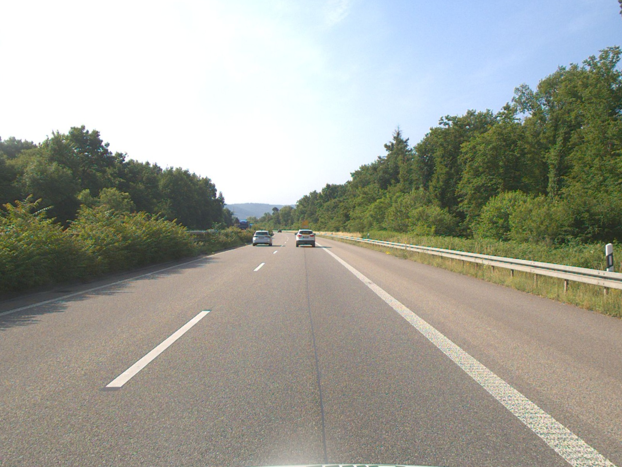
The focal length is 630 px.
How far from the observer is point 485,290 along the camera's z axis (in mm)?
16457

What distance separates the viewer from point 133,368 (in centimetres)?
702

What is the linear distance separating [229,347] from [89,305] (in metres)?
5.70

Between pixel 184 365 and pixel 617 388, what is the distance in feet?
15.2

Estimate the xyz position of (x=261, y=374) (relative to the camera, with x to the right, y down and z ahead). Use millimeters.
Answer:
(-530, 1433, 6772)

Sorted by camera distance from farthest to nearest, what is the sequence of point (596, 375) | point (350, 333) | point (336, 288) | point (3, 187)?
point (3, 187) > point (336, 288) > point (350, 333) > point (596, 375)

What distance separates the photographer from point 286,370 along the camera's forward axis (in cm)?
703

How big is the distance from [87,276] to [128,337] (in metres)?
10.1

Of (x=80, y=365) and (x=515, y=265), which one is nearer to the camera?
(x=80, y=365)

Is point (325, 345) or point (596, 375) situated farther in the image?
point (325, 345)

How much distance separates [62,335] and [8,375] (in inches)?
99.2

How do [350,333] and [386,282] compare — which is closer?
[350,333]

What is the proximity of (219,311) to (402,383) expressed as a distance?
6280mm

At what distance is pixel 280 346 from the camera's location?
27.7 ft

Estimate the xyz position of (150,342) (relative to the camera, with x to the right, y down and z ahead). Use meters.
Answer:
(-2.19, 1.41, 8.67)

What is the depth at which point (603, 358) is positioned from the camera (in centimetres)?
773

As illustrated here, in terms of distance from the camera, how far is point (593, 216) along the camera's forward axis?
39453 mm

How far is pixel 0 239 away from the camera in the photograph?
13.8 metres

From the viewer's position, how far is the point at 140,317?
11.2 m

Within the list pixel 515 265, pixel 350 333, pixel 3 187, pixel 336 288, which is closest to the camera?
pixel 350 333

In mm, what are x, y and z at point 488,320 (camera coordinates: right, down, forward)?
(3131, 1455, 11095)

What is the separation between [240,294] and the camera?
49.9 ft

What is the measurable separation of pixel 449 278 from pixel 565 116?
49.4 m
